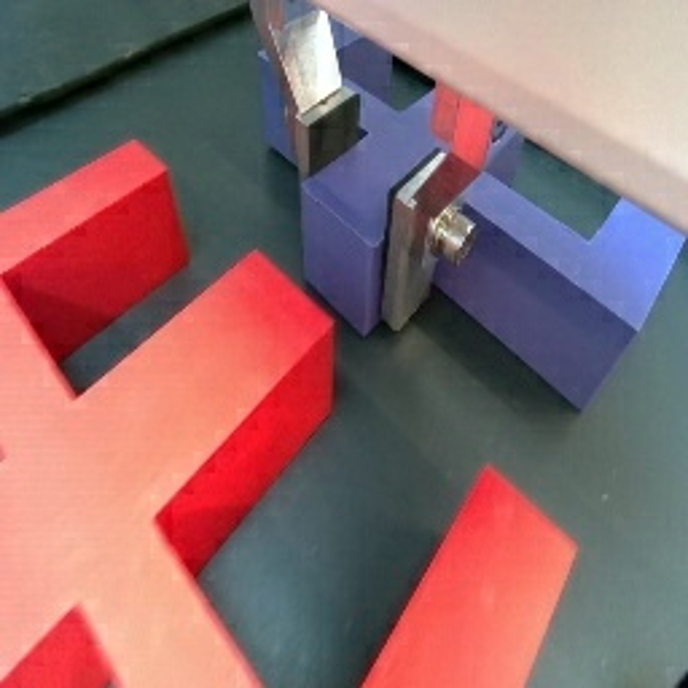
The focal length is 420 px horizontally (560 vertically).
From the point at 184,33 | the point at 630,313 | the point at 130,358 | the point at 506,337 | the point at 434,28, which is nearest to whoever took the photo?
the point at 434,28

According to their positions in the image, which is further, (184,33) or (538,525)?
(184,33)

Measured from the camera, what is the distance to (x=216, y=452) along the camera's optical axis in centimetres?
8.8

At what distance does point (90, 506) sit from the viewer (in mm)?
80

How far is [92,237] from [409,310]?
10.1 cm

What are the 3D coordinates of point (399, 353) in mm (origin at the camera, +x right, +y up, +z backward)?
(21, -2, -140)

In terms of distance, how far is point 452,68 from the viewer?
0.07 meters

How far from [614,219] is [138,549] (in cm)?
15.7

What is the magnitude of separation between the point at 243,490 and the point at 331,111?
9.4cm

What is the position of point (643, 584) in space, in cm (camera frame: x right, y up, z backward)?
(7.9, -4.5, -10.6)

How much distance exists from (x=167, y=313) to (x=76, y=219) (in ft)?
0.12

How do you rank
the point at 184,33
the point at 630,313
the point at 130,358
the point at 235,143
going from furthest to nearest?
the point at 184,33 → the point at 235,143 → the point at 630,313 → the point at 130,358

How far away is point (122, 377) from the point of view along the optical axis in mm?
95

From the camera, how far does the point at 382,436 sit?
12.4cm

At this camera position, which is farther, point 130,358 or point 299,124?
point 299,124

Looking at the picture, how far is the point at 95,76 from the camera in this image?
0.702ft

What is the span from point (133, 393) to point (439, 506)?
80 mm

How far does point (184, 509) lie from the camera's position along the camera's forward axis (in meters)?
0.09

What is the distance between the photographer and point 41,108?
20.7 cm

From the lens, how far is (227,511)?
10.2 cm

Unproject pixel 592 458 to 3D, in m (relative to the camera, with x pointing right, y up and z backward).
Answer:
(0.076, -0.025, -0.123)

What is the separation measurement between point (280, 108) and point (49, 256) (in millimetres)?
110

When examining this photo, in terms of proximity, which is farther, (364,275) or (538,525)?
(364,275)
